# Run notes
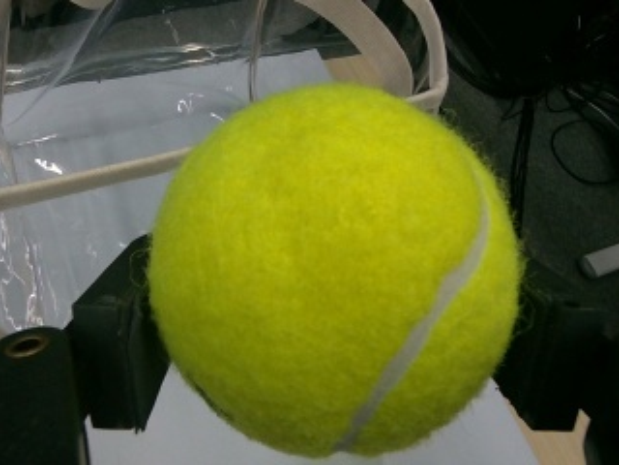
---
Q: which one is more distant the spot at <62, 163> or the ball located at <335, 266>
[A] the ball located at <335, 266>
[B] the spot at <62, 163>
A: B
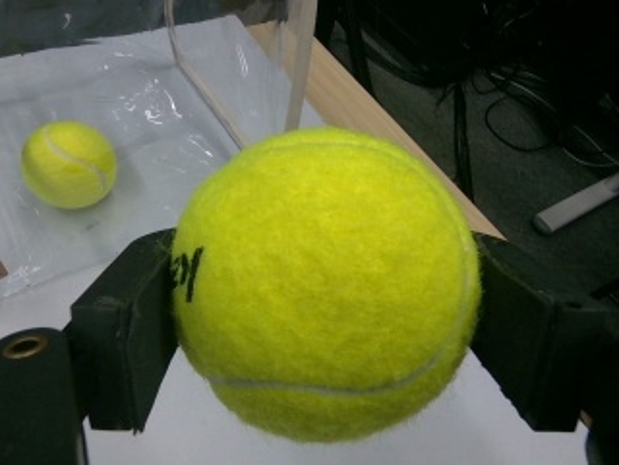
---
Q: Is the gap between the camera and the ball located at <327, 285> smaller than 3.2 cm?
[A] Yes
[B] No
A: B
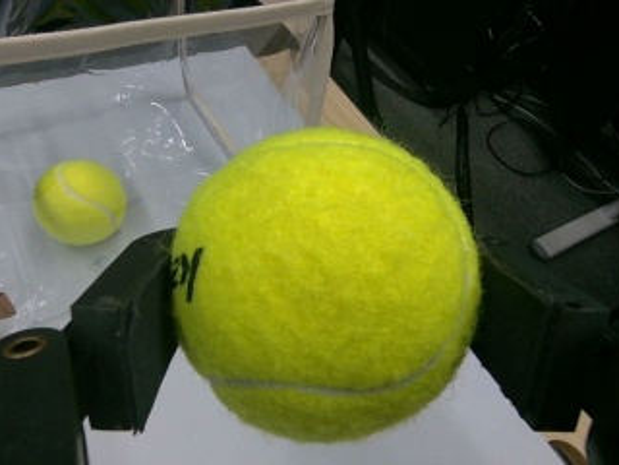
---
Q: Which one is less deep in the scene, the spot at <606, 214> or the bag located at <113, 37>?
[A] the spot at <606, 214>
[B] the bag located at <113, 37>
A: B
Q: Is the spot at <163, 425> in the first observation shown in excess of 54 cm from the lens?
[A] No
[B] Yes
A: A
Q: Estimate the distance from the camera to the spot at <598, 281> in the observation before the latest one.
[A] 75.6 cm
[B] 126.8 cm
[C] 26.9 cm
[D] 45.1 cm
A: B
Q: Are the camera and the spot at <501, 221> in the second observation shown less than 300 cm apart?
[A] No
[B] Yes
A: B
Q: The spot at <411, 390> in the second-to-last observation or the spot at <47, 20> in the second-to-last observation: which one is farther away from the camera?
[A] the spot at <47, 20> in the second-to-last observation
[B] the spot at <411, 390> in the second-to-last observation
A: A
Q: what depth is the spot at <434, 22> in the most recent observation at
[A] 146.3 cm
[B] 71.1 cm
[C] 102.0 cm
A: A
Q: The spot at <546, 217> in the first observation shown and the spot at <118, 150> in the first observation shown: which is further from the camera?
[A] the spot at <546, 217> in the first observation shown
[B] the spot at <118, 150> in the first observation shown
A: A
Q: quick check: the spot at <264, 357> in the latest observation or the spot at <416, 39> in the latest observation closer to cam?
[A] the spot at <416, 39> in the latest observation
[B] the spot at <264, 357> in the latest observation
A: B
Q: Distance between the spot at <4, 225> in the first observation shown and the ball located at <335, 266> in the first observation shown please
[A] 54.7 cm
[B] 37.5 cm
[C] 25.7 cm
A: B
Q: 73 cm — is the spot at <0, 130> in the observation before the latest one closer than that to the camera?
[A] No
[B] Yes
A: B
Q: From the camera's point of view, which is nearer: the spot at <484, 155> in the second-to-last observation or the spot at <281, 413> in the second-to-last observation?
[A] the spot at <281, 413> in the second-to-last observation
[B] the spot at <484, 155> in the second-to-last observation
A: A
